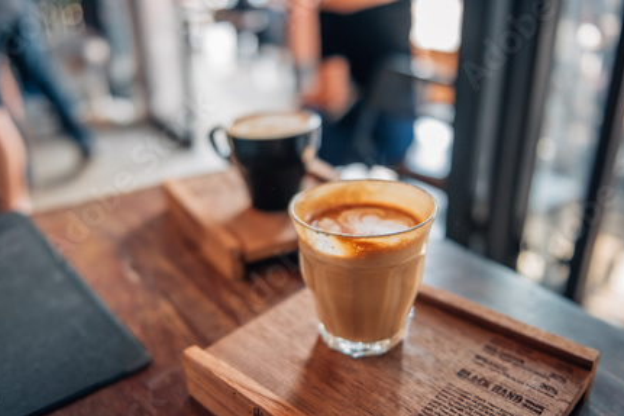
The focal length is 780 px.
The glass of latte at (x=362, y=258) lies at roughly 0.426 m from the camera.
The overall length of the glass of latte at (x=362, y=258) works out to 0.101 m.
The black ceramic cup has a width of 0.072 m.
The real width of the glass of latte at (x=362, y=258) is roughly 0.071 m.
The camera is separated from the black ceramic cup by 0.562 m.
